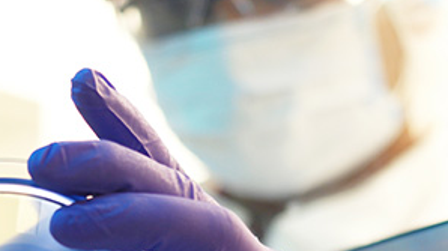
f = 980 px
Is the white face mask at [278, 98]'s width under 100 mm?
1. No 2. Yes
1
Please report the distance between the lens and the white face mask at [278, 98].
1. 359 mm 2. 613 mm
2
